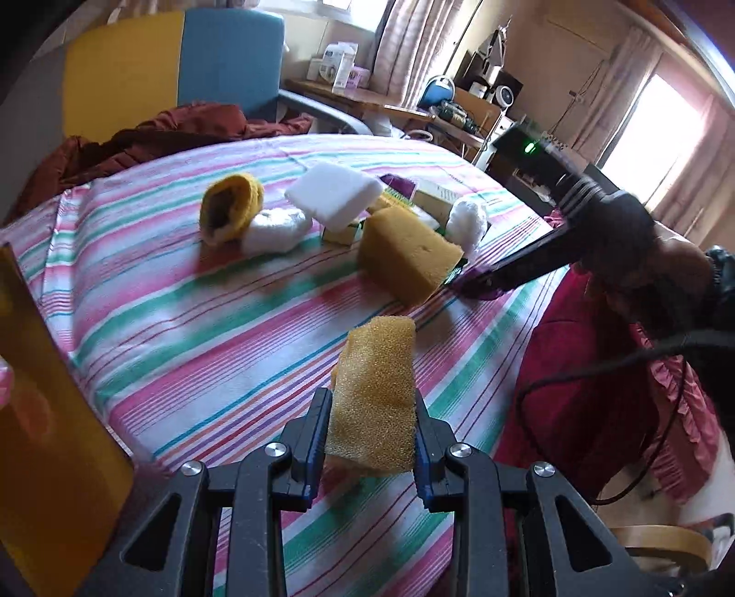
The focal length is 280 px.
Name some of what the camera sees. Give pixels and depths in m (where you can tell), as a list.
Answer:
- orange flat panel (42, 436)
- red bedspread (597, 382): 0.147 m
- small yellow sponge (375, 395): 0.101 m

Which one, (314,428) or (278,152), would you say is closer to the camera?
(314,428)

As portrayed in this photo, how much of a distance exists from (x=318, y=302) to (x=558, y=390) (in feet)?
0.646

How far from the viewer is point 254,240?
0.661 ft

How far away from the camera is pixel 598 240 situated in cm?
12.6

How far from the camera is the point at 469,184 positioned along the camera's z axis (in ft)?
1.758

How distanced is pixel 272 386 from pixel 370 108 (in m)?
1.043

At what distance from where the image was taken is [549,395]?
0.177 metres

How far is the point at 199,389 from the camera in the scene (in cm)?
14.3

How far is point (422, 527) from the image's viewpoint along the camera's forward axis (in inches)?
5.14

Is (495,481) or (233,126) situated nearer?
(495,481)

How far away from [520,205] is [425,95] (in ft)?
4.833

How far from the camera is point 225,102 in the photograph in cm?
62.3

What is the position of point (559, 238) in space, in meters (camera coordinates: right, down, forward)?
(0.121, -0.052, 0.141)

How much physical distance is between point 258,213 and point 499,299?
0.260m

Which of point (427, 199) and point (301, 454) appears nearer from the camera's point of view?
point (301, 454)

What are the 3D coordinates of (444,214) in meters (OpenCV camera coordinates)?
(0.091, -0.122, 0.299)

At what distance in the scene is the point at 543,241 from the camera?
5.95 inches
